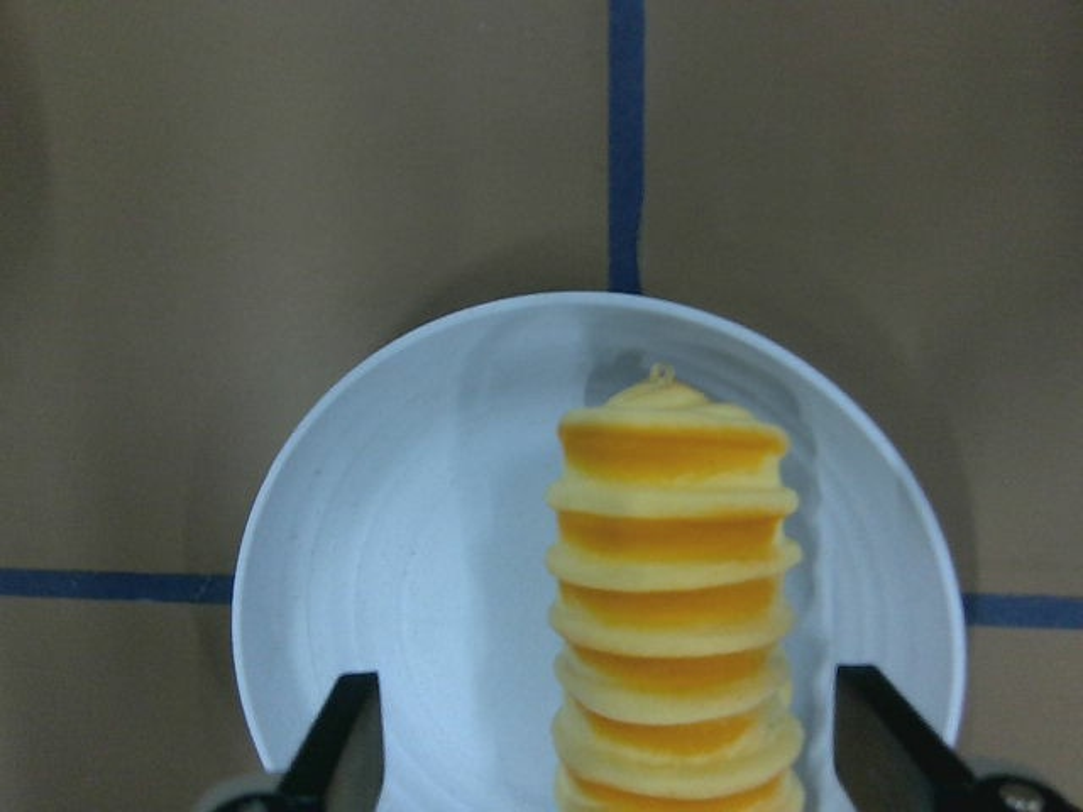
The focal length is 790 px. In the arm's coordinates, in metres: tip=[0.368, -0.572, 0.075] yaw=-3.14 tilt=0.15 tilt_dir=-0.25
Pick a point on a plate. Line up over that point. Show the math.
Plate: pixel (400, 532)
Going straight down, the gripper lands at: (613, 630)
Error right in the picture ≈ -0.068 m
Error up in the picture ≈ 0.014 m
Picture right, in the arm's axes = (cos(yaw), sin(yaw)) = (cos(-3.14), sin(-3.14)) = (-1.000, -0.002)
Picture up, in the arm's axes = (-sin(yaw), cos(yaw)) = (0.002, -1.000)
Move = error right * picture right + error up * picture up = -0.068 * (-1.000, -0.002) + 0.014 * (0.002, -1.000) = (0.068, -0.014) m
Target = tip + move = (0.368, -0.572) + (0.068, -0.014) = (0.436, -0.586) m
Distance to move = sqrt(0.068^2 + (-0.014)^2) = 0.069 m
Already lined up (within 0.02 m)? 0.069 >= 0.02, so no
